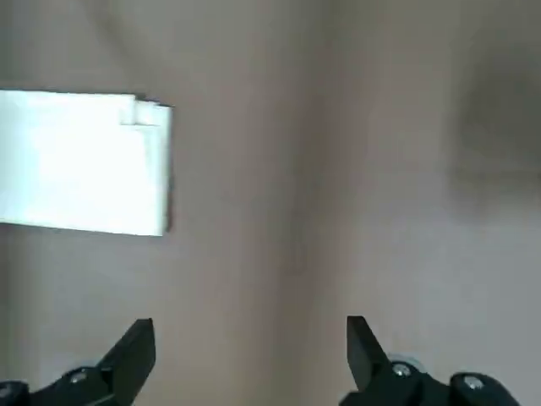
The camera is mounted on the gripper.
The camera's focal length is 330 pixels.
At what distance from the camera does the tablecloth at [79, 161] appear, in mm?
Roughly 629 mm from the viewpoint.

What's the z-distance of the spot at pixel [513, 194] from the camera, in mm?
Its depth is about 590 mm.

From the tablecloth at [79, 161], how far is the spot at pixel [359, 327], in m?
Looks like 0.659 m.

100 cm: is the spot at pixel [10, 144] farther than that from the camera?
no

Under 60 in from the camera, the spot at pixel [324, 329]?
yes

